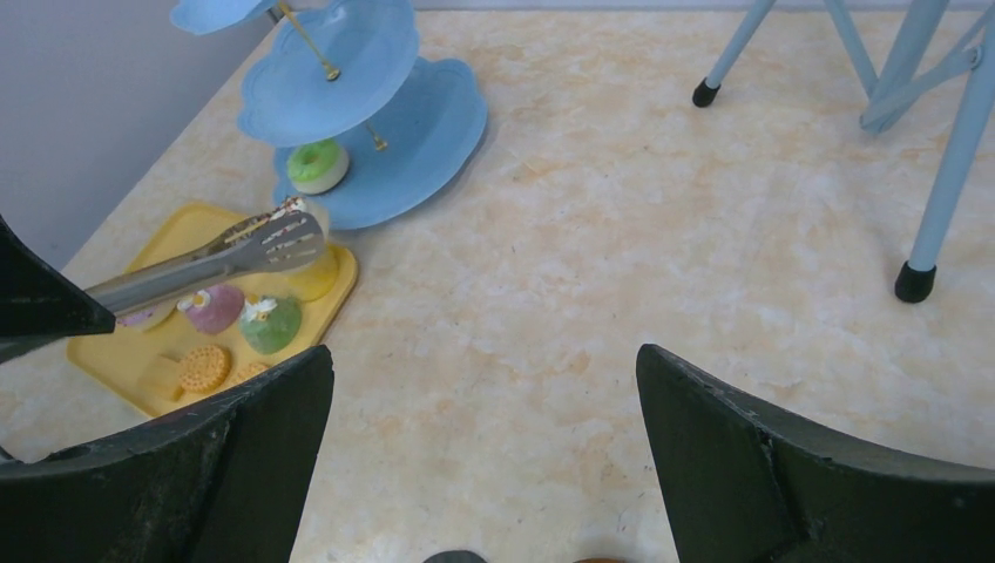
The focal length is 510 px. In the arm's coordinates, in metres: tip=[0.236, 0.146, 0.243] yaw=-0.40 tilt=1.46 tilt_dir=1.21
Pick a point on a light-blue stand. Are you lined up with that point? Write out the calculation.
Light-blue stand: at (889, 87)
Where the gripper would land if lowered vertically: (588, 504)
Error right in the picture ~ 0.250 m
Error up in the picture ~ 0.250 m
Picture right, in the arm's axes = (cos(yaw), sin(yaw)) = (cos(-0.40), sin(-0.40)) = (0.921, -0.389)
Picture up, in the arm's axes = (-sin(yaw), cos(yaw)) = (0.389, 0.921)
Move = error right * picture right + error up * picture up = 0.250 * (0.921, -0.389) + 0.250 * (0.389, 0.921) = (0.328, 0.133) m
Goal = tip + move = (0.236, 0.146) + (0.328, 0.133) = (0.564, 0.279) m
Length of the move = sqrt(0.328**2 + 0.133**2) = 0.354 m
Lined up (within 0.02 m)? 0.354 >= 0.02, so no
